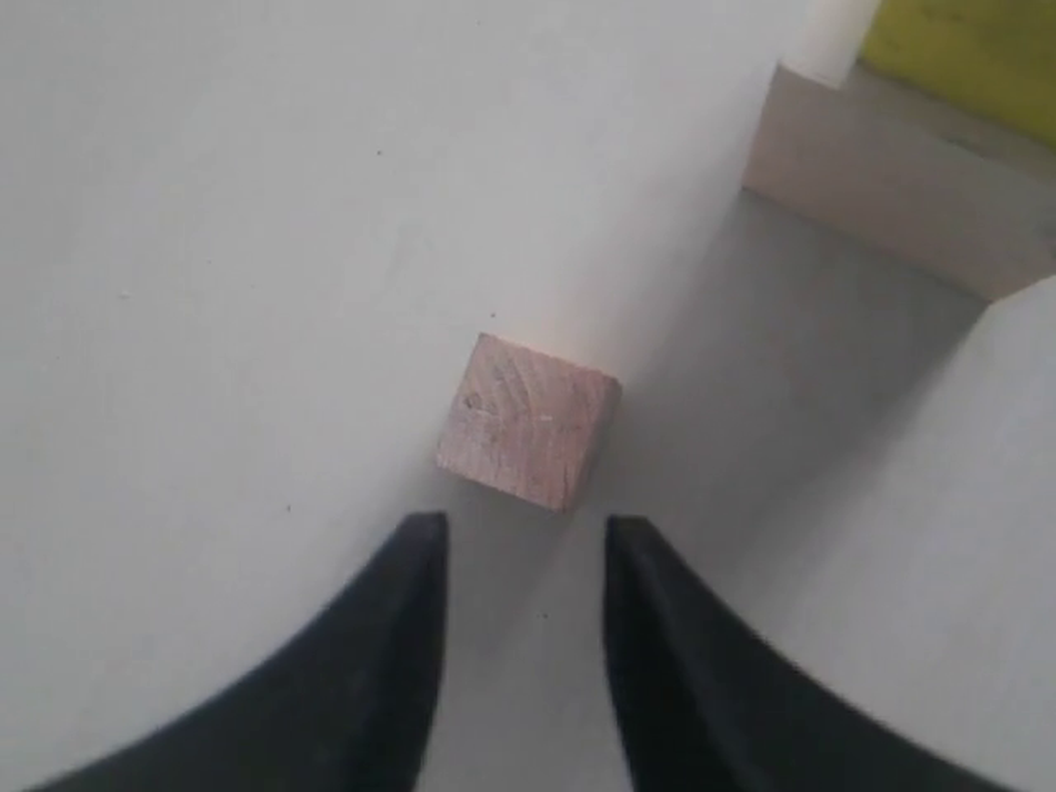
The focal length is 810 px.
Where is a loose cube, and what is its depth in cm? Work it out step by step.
Pixel: (528, 421)
Edges: (454, 396), (595, 448)
Apparent size = √((595 − 454)² + (448 − 396)²) = 150 px
Real size ≈ 4.0 cm
Distance = focal length × real size ÷ apparent size = 810 × 4.0 ÷ 150 = 21.6 cm
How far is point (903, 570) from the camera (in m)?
0.229
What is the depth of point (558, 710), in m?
0.237
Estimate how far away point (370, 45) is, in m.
0.277
